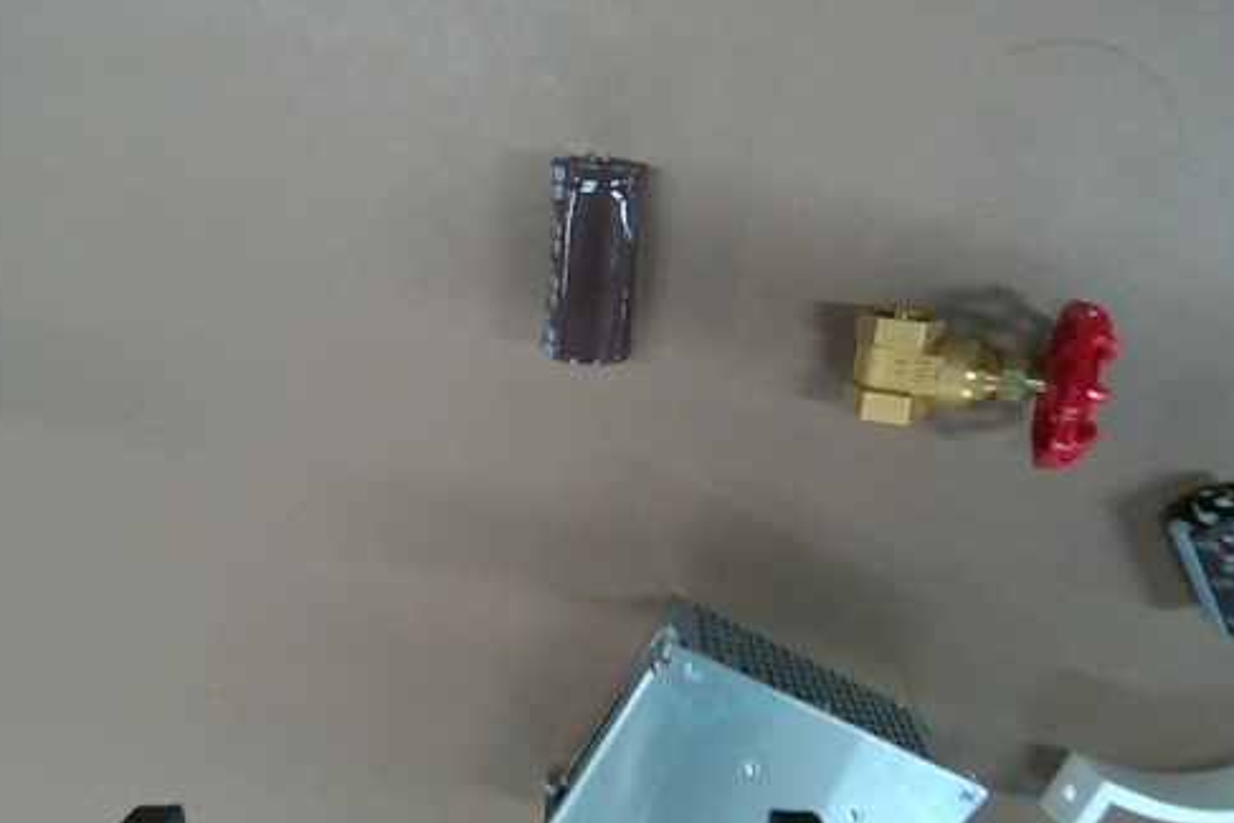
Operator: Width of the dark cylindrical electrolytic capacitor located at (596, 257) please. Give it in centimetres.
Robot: 3 centimetres
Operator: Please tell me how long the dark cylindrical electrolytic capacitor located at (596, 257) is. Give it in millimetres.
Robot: 63 millimetres
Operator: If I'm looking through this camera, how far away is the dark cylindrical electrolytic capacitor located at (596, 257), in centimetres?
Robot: 30 centimetres
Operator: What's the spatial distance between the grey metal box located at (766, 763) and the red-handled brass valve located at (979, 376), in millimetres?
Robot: 150 millimetres
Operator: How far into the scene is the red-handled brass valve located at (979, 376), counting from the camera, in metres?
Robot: 0.30 metres
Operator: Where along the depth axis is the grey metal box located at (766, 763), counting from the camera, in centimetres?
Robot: 35 centimetres
